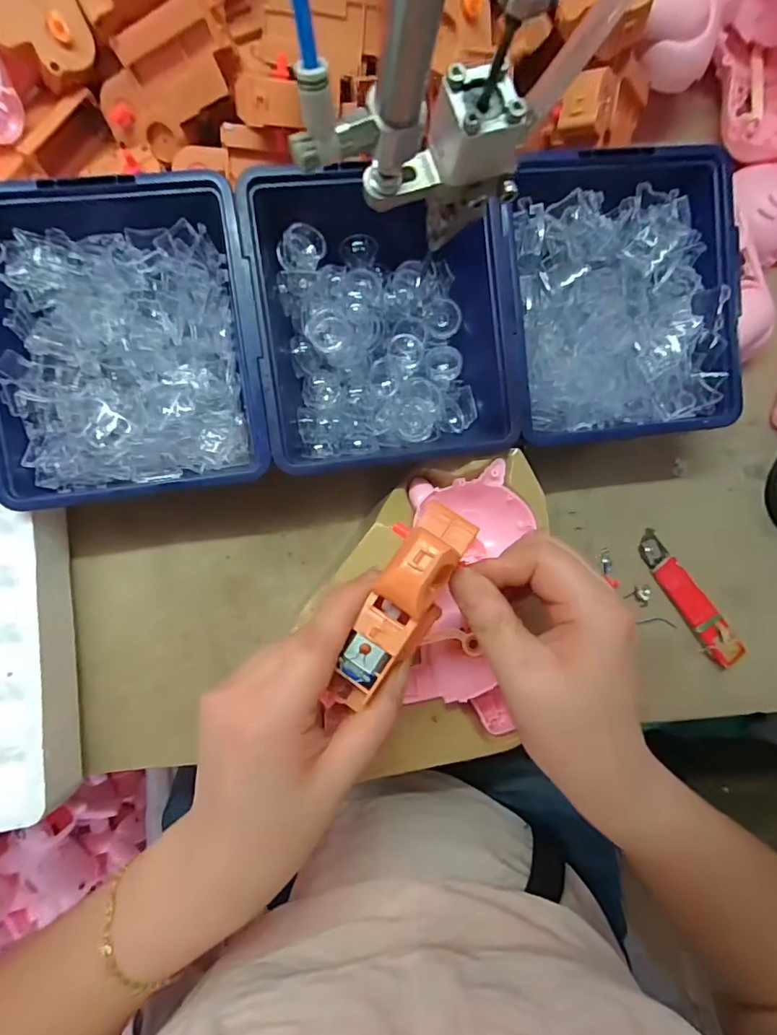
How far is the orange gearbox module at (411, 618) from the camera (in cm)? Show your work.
Edges: (450, 509), (352, 709)
Actual span: about 9.0 cm
Span in pixels = sqrt((450 - 352)^2 + (709 - 509)^2) = 223 px
Focal length: about 490 px
Depth = focal length * actual span / span in pixels = 490 * 9.0 / 223 = 19.8 cm
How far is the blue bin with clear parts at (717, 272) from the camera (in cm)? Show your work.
Edges: (631, 147), (631, 437)
Actual span: about 18.7 cm
Span in pixels = 437 - 147 = 290 px
Depth = focal length * actual span / span in pixels = 490 * 18.7 / 290 = 31.6 cm
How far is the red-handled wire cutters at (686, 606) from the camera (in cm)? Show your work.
Edges: (642, 536), (734, 663)
Actual span: about 11.0 cm
Span in pixels = sqrt((734 - 642)^2 + (663 - 536)^2) = 157 px
Depth = focal length * actual span / span in pixels = 490 * 11.0 / 157 = 34.3 cm
